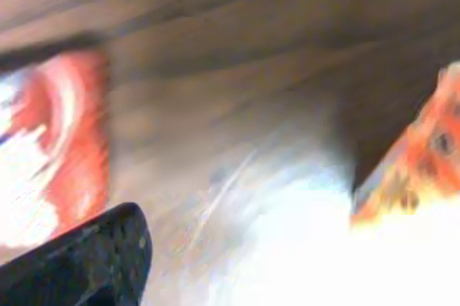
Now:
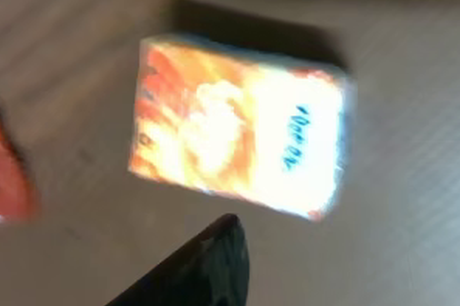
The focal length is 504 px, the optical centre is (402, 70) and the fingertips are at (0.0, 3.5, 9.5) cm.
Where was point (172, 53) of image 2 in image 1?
out of view
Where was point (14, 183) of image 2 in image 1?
[95, 183]
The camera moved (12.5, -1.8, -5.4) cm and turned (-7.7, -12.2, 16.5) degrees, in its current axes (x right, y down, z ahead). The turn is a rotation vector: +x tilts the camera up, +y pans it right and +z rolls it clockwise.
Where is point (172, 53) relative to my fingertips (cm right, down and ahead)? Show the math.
Match in image 1: out of view, so can't triangulate
Depth by eye ≈ 18.1 cm
Right of the camera = (x - centre x) * depth / focal length = (172 - 402) * 18.1 / 504 = -8.3 cm
Down from the camera = (y - centre y) * depth / focal length = (53 - 70) * 18.1 / 504 = -0.6 cm
From the fingertips = (right, down, depth) - fingertips = (-8.3, -0.6, 18.1) - (0.0, 3.5, 9.5) = (-8.3, -4.1, 8.6) cm
Between the fingers? no
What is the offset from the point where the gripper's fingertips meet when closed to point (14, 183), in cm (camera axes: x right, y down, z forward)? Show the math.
Match in image 1: (95, 183)
Lens distortion: small
With the camera's turn undone = (95, 183) rotated by (7.7, 12.2, -16.5) degrees = (261, 166)
Parallax in x = 261 - 14 = 247 px
Pixels from centre = 261 - 402 = -141 px
Depth = (focal length * move right - pixels from centre * move ahead) / parallax = (504 * 12.5 - (-141) * (-5.4)) / 247 = (6300 - 761.4) / 247 = 5538.6 / 247 = 22.4 cm
Right of the camera ≈ -17.5 cm
Down from the camera ≈ 5.1 cm
From the fingertips = (right, down, depth) - fingertips = (-17.5, 5.1, 22.4) - (0.0, 3.5, 9.5) = (-17.5, 1.6, 12.9) cm
Between the fingers? no
